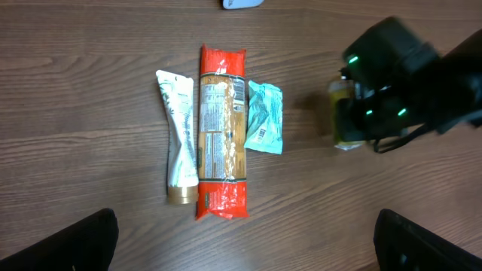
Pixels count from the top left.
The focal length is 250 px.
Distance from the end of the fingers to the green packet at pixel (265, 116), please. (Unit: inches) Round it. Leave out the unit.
14

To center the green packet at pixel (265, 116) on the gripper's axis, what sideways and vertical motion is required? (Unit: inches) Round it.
right 2, then down 4

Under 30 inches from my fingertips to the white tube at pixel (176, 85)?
Yes

